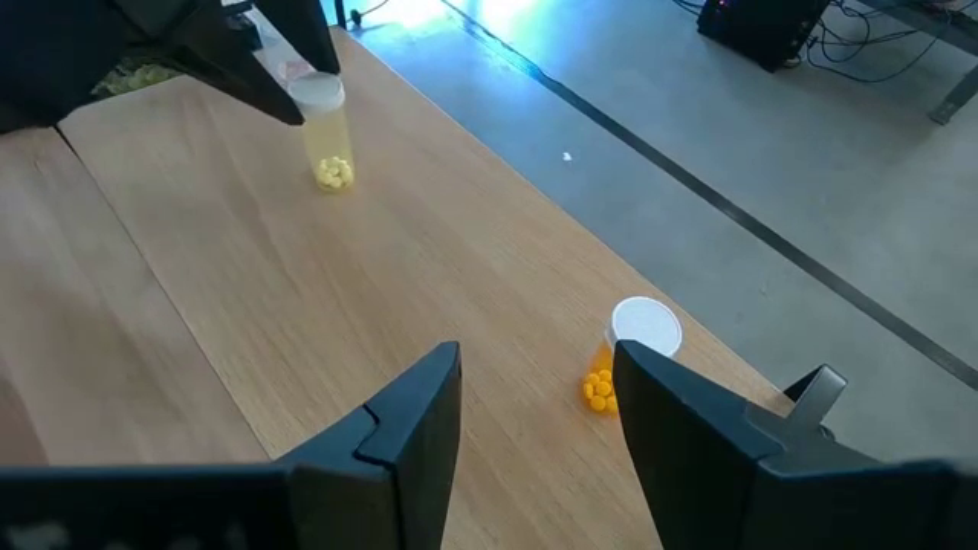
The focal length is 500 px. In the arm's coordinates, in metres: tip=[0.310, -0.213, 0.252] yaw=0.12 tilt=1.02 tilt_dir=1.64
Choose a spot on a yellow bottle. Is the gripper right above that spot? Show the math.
Yellow bottle: at (324, 129)
Going straight down, the gripper lands at: (501, 496)
Offset right in the image ~ -0.097 m
Offset up in the image ~ 0.166 m
Image right, in the arm's axes = (cos(yaw), sin(yaw)) = (cos(0.12), sin(0.12)) = (0.993, 0.120)
Image up, in the arm's axes = (-sin(yaw), cos(yaw)) = (-0.120, 0.993)
Move = offset right * image right + offset up * image up = -0.097 * (0.993, 0.120) + 0.166 * (-0.120, 0.993) = (-0.116, 0.153) m
Goal = tip + move = (0.310, -0.213) + (-0.116, 0.153) = (0.194, -0.060) m
Length of the move = sqrt((-0.116)**2 + 0.153**2) = 0.192 m
Lined up (within 0.02 m)? 0.192 >= 0.02, so no
